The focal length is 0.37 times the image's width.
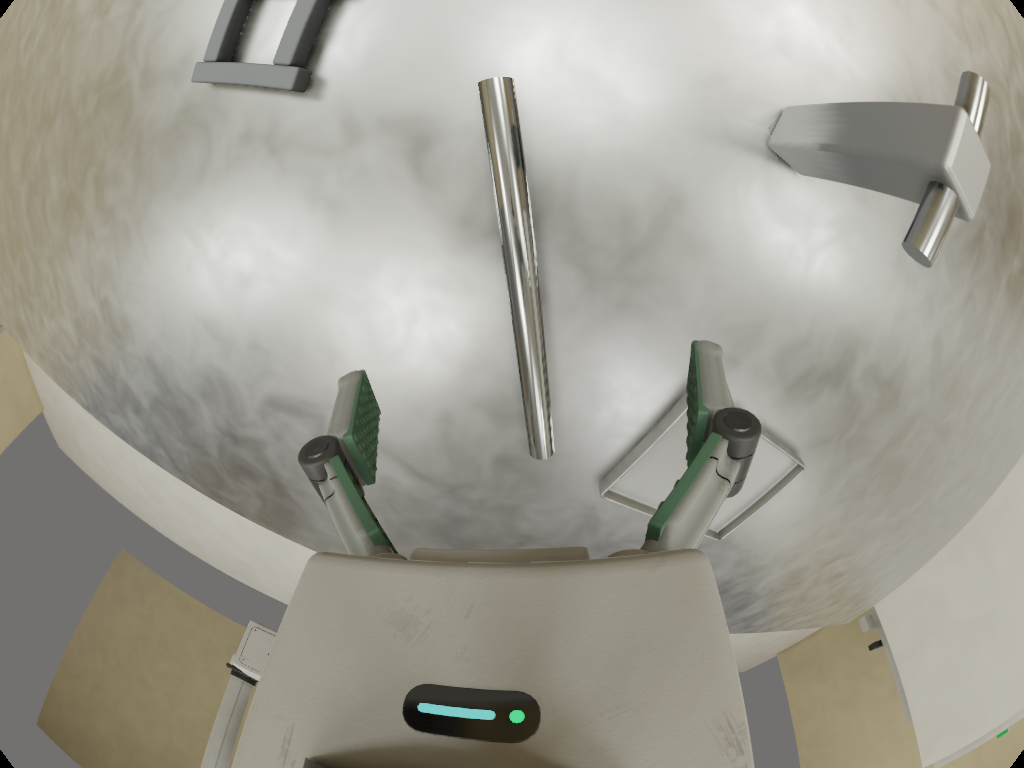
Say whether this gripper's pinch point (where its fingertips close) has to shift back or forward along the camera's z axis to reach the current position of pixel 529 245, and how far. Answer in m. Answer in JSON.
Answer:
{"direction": "forward", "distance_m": 0.047}

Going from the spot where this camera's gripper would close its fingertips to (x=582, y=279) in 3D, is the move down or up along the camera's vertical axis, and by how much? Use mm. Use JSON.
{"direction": "up", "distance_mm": 64}

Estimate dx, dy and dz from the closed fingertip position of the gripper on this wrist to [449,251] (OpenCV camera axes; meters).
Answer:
(-0.045, -0.081, 0.068)

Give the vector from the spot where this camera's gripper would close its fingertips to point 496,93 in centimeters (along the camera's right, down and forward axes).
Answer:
(-1.4, -14.8, -0.2)

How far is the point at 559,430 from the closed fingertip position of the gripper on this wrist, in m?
0.15

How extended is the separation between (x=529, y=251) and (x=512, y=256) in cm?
1.0

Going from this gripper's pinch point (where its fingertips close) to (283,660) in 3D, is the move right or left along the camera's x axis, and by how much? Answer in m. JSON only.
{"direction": "left", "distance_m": 0.044}

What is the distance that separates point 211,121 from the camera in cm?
16.8

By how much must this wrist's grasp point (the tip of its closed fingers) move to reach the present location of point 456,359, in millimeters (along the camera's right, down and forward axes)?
(-45, -15, 111)

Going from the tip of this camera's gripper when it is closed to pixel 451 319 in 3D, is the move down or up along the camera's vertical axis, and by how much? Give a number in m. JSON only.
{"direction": "up", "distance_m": 0.041}

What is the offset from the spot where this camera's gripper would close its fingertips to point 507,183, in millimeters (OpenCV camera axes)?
(-8, -105, 26)

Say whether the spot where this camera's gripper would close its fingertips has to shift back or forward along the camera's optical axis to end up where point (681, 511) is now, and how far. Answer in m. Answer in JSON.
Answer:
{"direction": "back", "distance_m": 0.081}

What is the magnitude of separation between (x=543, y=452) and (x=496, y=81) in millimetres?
250

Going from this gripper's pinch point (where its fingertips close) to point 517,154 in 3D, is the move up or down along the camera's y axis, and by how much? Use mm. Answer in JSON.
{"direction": "up", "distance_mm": 120}

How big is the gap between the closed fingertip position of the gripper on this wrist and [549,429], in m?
0.13

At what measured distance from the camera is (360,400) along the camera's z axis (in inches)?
5.58

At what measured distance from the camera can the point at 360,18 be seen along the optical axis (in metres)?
0.14

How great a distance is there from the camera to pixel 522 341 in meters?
0.24

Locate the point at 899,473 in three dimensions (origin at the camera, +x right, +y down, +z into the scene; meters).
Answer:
(0.538, 0.124, 0.318)
